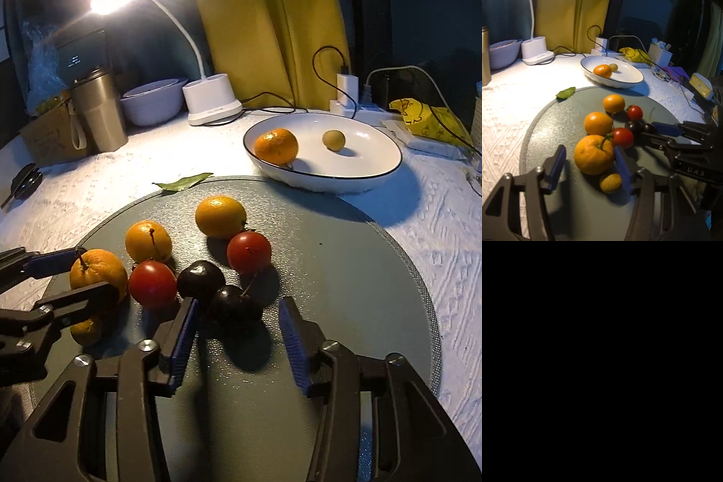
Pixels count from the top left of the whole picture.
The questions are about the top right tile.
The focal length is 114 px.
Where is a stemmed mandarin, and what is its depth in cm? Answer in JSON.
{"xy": [593, 155], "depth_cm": 10.0}
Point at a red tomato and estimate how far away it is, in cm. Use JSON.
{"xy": [622, 138], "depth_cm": 13.0}
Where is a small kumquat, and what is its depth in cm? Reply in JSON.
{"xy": [610, 182], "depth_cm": 9.7}
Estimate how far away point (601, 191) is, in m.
0.107
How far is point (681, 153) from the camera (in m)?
0.082
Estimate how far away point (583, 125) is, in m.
0.167
